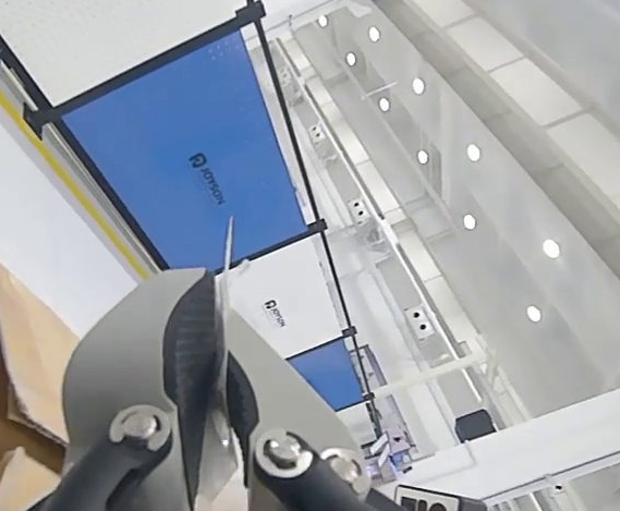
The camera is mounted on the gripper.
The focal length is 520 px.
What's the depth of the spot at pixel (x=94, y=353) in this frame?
0.1 meters.
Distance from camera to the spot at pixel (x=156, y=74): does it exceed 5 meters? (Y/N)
N.
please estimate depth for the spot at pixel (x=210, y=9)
2.2 meters.
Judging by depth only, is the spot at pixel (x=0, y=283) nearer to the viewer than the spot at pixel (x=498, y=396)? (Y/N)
Y.
